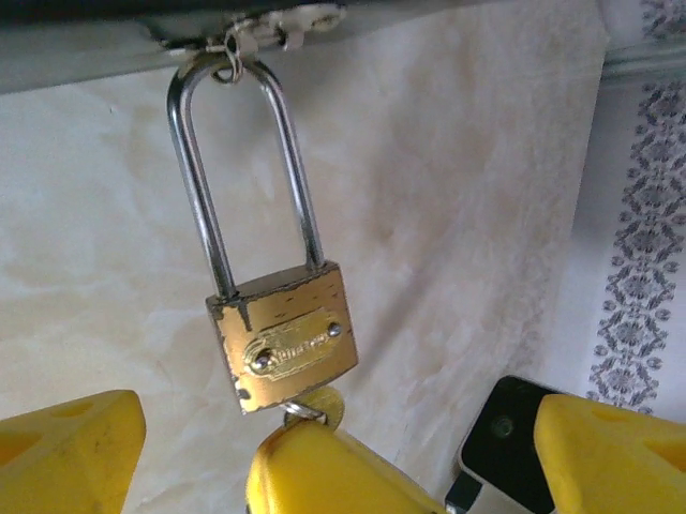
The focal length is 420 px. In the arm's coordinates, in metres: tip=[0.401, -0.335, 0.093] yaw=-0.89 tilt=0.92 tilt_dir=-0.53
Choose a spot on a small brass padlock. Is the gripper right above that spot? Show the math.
Small brass padlock: at (285, 337)
Spot straight below the gripper: (310, 401)
Error right in the picture ≈ -0.010 m
Error up in the picture ≈ 0.018 m
Picture right, in the arm's axes = (cos(yaw), sin(yaw)) = (cos(-0.89), sin(-0.89)) = (0.629, -0.777)
Picture up, in the arm's axes = (-sin(yaw), cos(yaw)) = (0.777, 0.629)
Move = error right * picture right + error up * picture up = -0.010 * (0.629, -0.777) + 0.018 * (0.777, 0.629) = (0.008, 0.019) m
New position = tip + move = (0.401, -0.335) + (0.008, 0.019) = (0.409, -0.316) m
Distance to move = sqrt(0.008^2 + 0.019^2) = 0.021 m
Lined up (within 0.02 m)? 0.021 >= 0.02, so no
